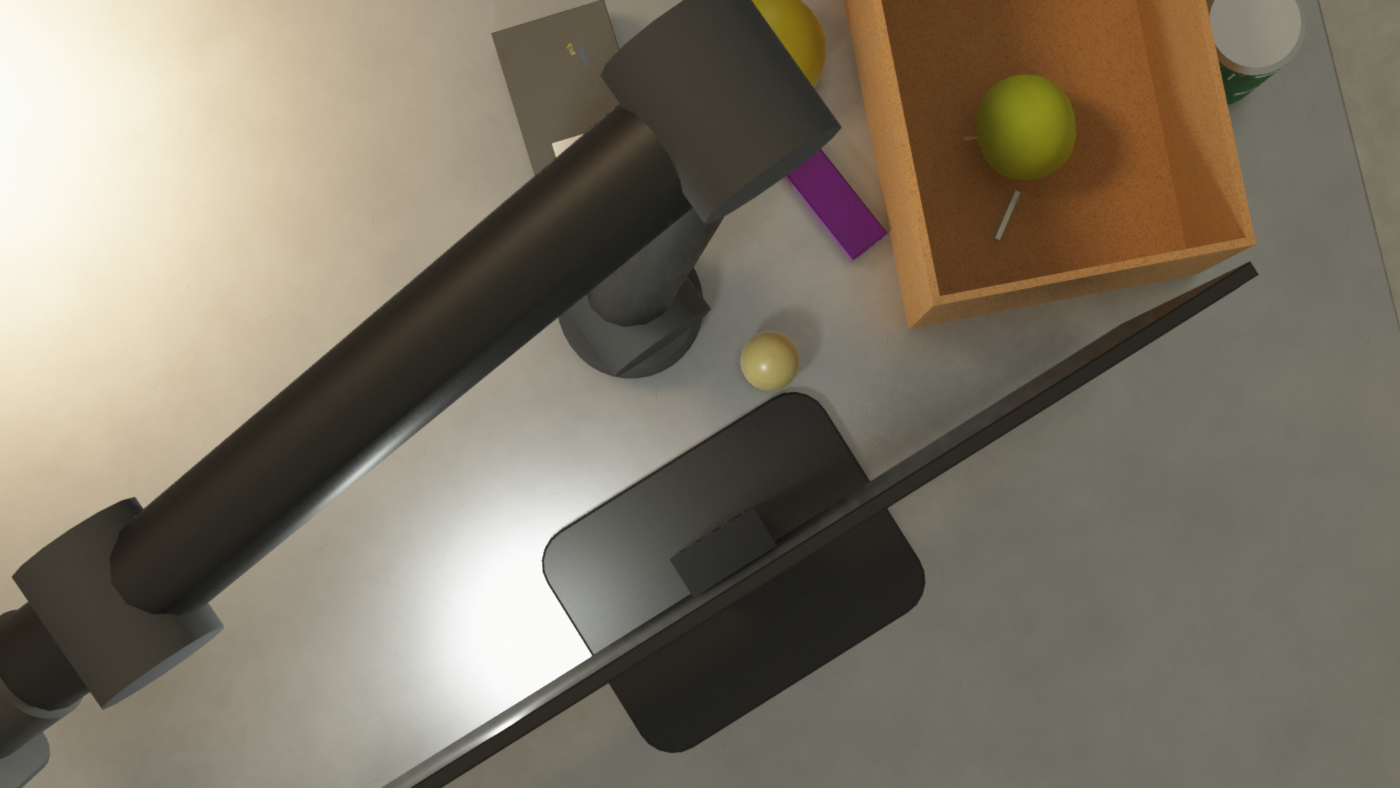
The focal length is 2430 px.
please estimate depth for the surface at (995, 667)
(in m) Number only. Answer: 1.63
What's the distance to the block located at (836, 206) from the camera position (m)? Number only. Answer: 1.63
Find the distance between the monitor located at (790, 613) and the camera. (in m) Number only. Answer: 1.62
Given 0.7 metres, is the ball located at (770, 360) nearer the camera than that? (Y/N) Answer: N
How much is the distance from the ball located at (770, 360) to the monitor located at (790, 613) (m)? Number only. Answer: 0.17
Is the surface at (1255, 199) nearer the camera than the surface at (1371, 159) is? (Y/N) Answer: Y
